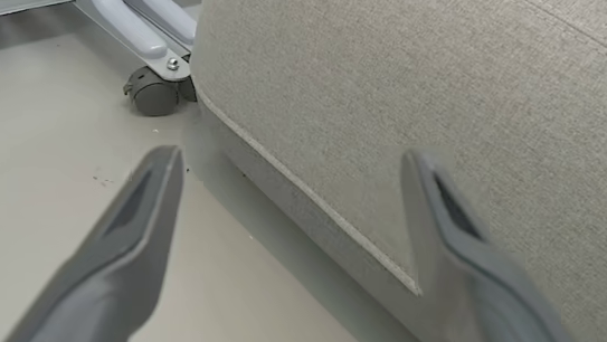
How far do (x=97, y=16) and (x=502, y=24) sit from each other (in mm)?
502

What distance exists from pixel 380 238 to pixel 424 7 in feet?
0.574

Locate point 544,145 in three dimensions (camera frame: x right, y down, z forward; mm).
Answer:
(138, -15, 319)

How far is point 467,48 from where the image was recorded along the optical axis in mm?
336

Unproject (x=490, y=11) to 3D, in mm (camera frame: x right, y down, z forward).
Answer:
(113, -97, 332)

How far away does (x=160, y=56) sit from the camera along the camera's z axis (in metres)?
0.631

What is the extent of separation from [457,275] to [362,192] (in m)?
0.337

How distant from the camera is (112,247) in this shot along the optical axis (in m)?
0.078

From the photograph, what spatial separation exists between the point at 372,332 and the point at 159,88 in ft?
1.158

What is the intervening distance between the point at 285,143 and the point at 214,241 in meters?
0.147

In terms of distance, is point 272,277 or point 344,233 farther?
point 272,277

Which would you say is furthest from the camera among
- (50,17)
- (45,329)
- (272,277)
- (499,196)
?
(50,17)

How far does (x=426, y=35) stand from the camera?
1.142 ft

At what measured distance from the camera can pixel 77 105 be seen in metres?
0.621

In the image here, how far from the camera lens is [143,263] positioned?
0.080 metres

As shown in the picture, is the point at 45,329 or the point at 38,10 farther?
the point at 38,10

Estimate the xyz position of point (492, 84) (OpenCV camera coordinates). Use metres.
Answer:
(0.113, -0.052, 0.329)

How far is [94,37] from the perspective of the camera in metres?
0.720

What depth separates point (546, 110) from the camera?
31.6 cm

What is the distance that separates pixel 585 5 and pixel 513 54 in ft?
0.165

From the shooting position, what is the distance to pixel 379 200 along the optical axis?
1.343 ft

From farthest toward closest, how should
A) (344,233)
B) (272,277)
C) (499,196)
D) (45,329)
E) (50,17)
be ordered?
(50,17), (272,277), (344,233), (499,196), (45,329)

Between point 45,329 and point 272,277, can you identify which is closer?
point 45,329
